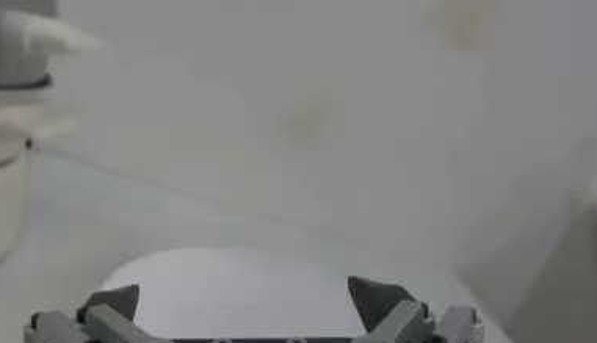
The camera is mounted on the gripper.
From the viewpoint of this shot, is point column 411, row 57 under 50 inches away? Return a boolean.
true
How far would I have to move to get from point column 461, row 169 to point column 108, row 221 in a straight line? In inches, please.
18.2
Guess how far point column 461, row 169 is from the lens. In inches, please.
28.6
Depth of point column 199, row 285 from the viewer? In inches, please.
17.2
distance from camera to point column 108, row 221? In inches, please.
21.1
Which is the more faraway one, point column 188, row 276 or point column 513, row 124?
point column 513, row 124
I'd like to know the distance between point column 199, row 285 and point column 411, row 57. In inches, please.
16.4
